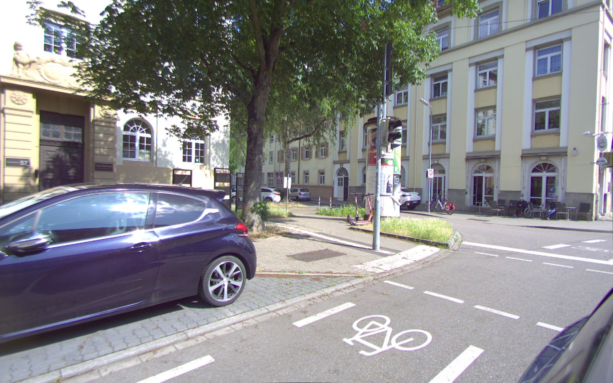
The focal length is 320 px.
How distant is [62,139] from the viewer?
1579 centimetres

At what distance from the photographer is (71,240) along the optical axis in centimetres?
395

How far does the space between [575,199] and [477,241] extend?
1439 centimetres

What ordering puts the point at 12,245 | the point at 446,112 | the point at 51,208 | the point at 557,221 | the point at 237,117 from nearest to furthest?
the point at 12,245 → the point at 51,208 → the point at 237,117 → the point at 557,221 → the point at 446,112

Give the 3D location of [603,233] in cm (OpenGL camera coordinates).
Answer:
(1209, -177, -1270)

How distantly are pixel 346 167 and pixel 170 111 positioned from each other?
24.4 meters

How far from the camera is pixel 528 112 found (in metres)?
20.7

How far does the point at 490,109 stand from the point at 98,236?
1102 inches

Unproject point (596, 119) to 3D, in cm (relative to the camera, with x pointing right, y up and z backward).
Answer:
(1676, 374, -1809)

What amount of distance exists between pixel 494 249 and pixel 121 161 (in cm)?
1757

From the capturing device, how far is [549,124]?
23041 millimetres

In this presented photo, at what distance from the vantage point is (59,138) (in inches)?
619

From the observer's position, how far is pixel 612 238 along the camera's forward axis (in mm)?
11140

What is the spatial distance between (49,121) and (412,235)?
17359mm

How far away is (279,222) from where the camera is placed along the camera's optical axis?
11.5 m

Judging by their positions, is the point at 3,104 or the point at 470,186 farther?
the point at 470,186

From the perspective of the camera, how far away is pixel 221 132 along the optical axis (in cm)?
2102

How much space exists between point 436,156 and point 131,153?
71.8 feet

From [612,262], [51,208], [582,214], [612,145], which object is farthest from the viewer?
[612,145]

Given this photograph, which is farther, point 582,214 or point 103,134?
point 582,214

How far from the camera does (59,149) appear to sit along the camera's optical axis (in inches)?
619

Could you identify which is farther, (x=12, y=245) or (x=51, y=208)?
(x=51, y=208)

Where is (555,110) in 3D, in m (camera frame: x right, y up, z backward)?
(18.35, 5.43, -23.03)
